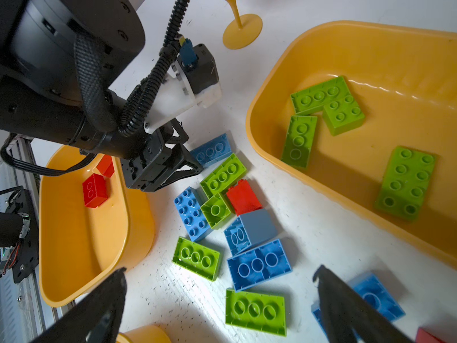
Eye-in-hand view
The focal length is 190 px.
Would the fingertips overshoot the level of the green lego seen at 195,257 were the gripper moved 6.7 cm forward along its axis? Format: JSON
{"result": false}
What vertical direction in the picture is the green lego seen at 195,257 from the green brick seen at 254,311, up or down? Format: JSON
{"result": "up"}
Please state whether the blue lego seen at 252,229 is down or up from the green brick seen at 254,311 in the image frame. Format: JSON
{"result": "up"}
